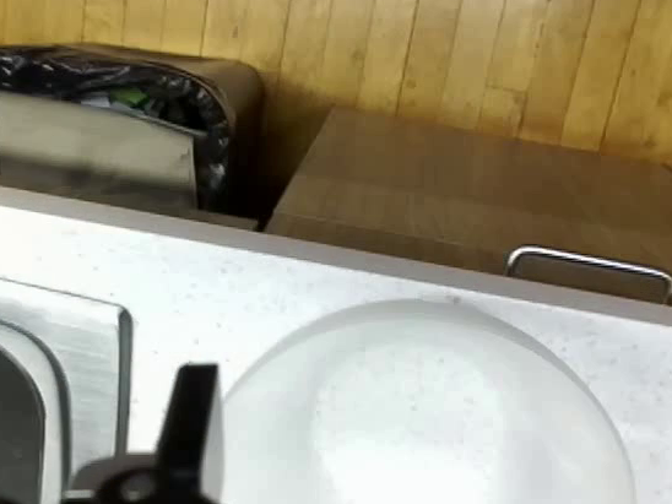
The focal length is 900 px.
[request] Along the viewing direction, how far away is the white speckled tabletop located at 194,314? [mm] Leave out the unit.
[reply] 470
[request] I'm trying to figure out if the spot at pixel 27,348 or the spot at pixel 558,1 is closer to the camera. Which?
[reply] spot at pixel 27,348
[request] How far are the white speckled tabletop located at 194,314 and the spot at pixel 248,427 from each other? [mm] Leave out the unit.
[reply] 67
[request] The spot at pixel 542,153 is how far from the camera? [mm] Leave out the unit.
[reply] 1157
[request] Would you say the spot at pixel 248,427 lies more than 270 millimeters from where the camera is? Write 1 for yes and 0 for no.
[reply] 1
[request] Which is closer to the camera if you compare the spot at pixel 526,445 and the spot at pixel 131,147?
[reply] spot at pixel 526,445
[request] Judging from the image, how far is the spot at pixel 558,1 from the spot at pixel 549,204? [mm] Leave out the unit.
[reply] 441
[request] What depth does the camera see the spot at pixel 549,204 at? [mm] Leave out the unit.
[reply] 874
